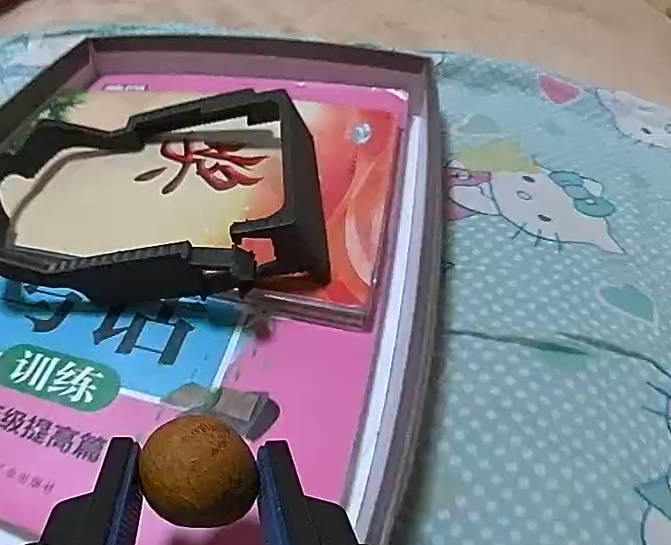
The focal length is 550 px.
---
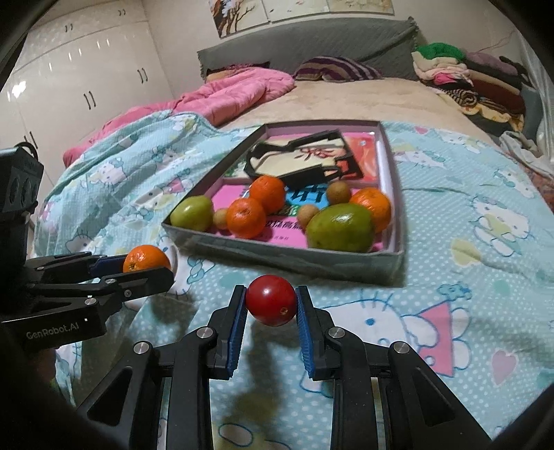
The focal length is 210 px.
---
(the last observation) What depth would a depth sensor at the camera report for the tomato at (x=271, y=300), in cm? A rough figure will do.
Around 10 centimeters.
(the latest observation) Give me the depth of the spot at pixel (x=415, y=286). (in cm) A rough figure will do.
The spot at pixel (x=415, y=286) sits about 13 centimeters away.
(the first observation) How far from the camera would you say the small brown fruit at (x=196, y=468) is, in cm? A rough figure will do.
I'd estimate 10 centimeters.
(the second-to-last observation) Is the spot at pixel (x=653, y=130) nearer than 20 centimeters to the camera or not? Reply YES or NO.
NO
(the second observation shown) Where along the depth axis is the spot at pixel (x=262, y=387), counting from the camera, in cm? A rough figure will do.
11 centimeters.
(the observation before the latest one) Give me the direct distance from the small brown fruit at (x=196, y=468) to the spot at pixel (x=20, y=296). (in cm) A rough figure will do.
I'd say 14 centimeters.
